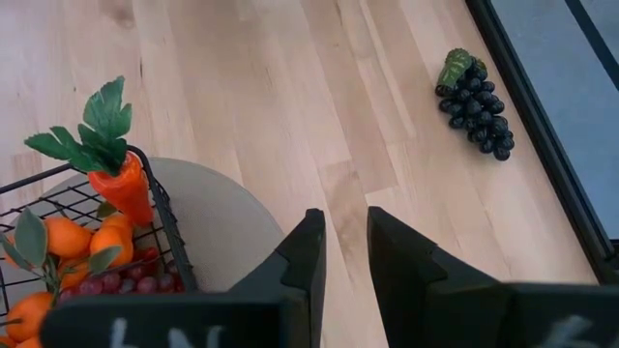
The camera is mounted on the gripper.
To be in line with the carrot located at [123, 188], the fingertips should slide 16 cm to the left.
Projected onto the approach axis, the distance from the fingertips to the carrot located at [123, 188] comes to 14 cm.
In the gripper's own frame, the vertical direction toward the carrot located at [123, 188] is down.
